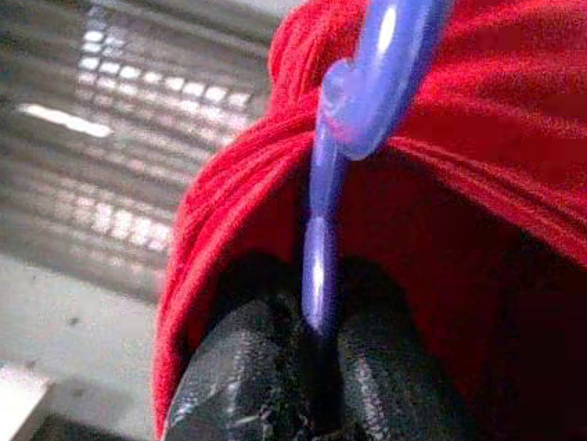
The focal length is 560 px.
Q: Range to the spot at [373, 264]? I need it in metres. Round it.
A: 0.08 m.
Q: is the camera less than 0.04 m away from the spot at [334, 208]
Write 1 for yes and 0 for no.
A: 0
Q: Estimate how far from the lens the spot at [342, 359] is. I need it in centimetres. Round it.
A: 7 cm.
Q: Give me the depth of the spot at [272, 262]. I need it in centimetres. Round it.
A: 8 cm.
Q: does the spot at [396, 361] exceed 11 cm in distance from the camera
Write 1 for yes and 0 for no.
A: 0
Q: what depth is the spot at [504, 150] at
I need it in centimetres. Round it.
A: 9 cm.
